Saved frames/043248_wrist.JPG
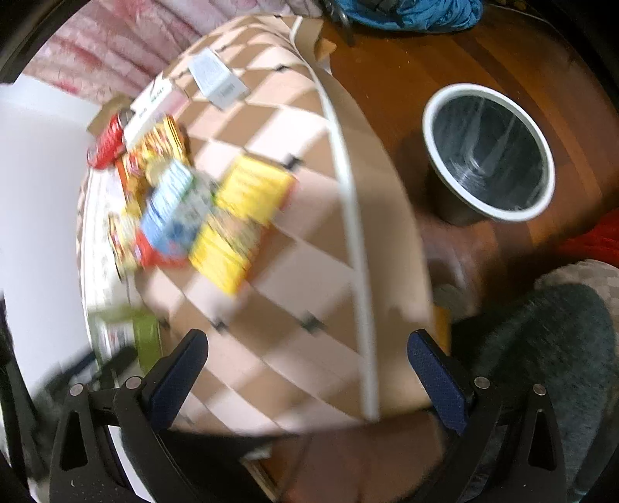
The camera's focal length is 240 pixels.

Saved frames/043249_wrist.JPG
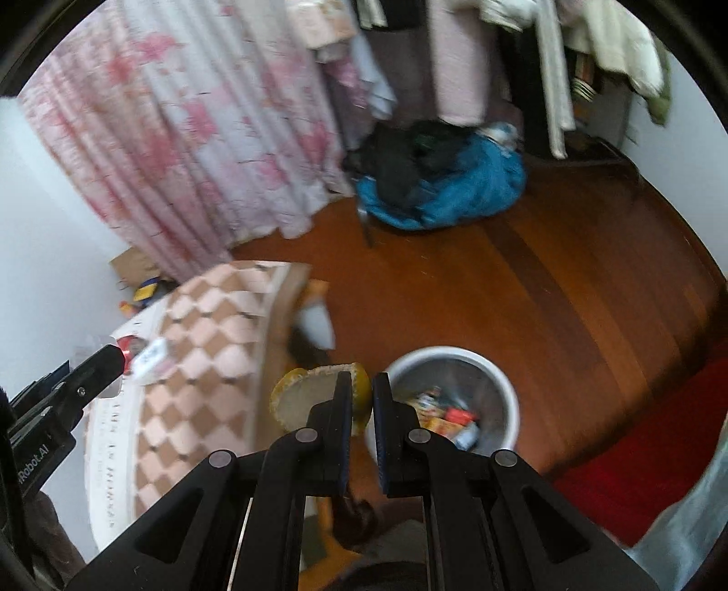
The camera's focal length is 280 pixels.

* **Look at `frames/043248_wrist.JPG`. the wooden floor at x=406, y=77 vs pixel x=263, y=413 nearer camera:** pixel x=263, y=413
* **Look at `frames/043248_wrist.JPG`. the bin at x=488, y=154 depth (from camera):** 0.39 m
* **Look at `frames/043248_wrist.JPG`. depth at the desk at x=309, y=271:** 0.16 m
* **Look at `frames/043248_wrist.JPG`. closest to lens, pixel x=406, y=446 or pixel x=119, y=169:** pixel x=119, y=169
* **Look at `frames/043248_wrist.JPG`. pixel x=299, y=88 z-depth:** 0.17 m
